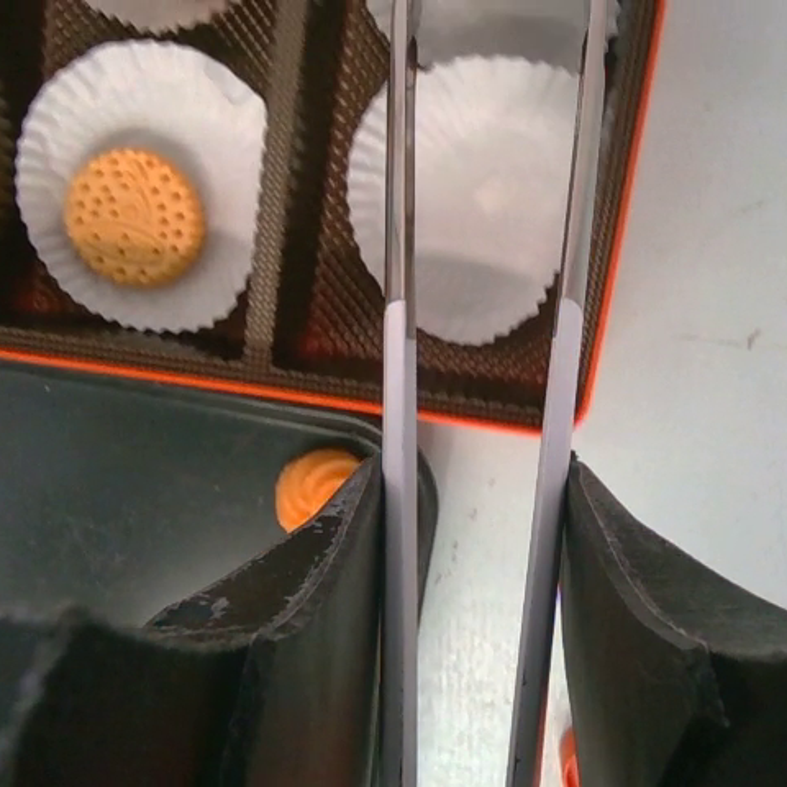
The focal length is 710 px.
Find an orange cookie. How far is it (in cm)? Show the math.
Pixel: (131, 212)
Edges: (84, 168), (186, 270)
Size in the image = sqrt((186 - 84)^2 + (270 - 168)^2) = 144 px
Actual size ≈ 4.9 cm
Distance = focal length * actual size / size in the image = 710 * 4.9 / 144 = 24.2 cm
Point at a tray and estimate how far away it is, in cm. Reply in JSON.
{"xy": [5, 482], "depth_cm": 28.4}
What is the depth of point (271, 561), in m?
0.091
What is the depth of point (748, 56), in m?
0.250
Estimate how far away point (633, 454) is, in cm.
27.8
